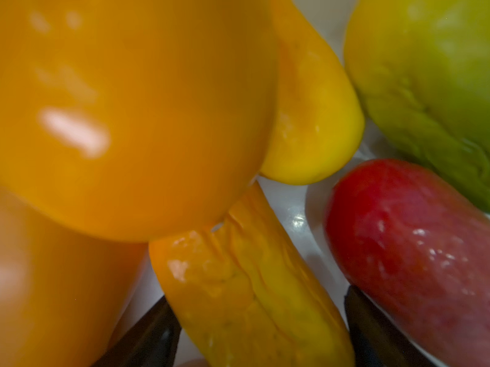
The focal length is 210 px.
Q: Which of the gripper's sides, left or right, faces away from the red mango located at 438,270 from the wrist camera's view?
A. right B. left
A: B
Q: Sweeping sideways from the photo's centre, which direction gets you to the edge without ever passing the green mango located at 470,95, left or right?
A. right B. left
A: B
Q: Measuring x from the photo's centre, increasing to the right, is the red mango located at 438,270's horizontal error negative or positive?
A. negative B. positive
A: B
